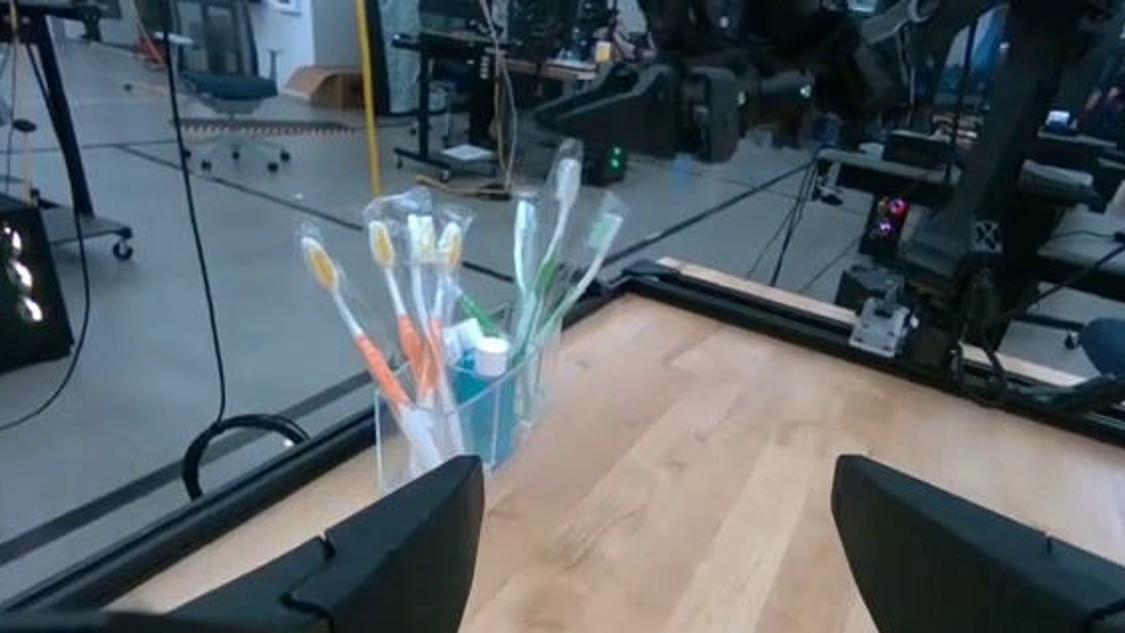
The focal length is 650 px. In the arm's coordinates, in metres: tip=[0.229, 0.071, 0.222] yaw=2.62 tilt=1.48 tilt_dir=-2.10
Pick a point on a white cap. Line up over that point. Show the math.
White cap: at (492, 347)
Going straight down, the gripper lands: below the picture
Error right in the picture ≈ -0.067 m
Error up in the picture ≈ 0.319 m
Picture right, in the arm's axes = (cos(yaw), sin(yaw)) = (cos(2.62), sin(2.62)) = (-0.867, 0.498)
Picture up, in the arm's axes = (-sin(yaw), cos(yaw)) = (-0.498, -0.867)
Move = error right × picture right + error up × picture up = -0.067 × (-0.867, 0.498) + 0.319 × (-0.498, -0.867) = (-0.101, -0.310) m
Goal = tip + move = (0.229, 0.071) + (-0.101, -0.310) = (0.128, -0.239) m
Distance to move = √((-0.101)² + (-0.310)²) = 0.326 m
Lined up before moving (within 0.02 m)? 0.326 ≥ 0.02, so no
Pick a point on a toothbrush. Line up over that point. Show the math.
Toothbrush: at (413, 421)
Going straight down, the gripper lands: below the picture
Error right in the picture ≈ -0.108 m
Error up in the picture ≈ 0.267 m
Picture right, in the arm's axes = (cos(yaw), sin(yaw)) = (cos(2.62), sin(2.62)) = (-0.867, 0.498)
Picture up, in the arm's axes = (-sin(yaw), cos(yaw)) = (-0.498, -0.867)
Move = error right × picture right + error up × picture up = -0.108 × (-0.867, 0.498) + 0.267 × (-0.498, -0.867) = (-0.039, -0.285) m
Goal = tip + move = (0.229, 0.071) + (-0.039, -0.285) = (0.190, -0.214) m
Distance to move = √((-0.039)² + (-0.285)²) = 0.288 m
Lined up before moving (within 0.02 m)? 0.288 ≥ 0.02, so no
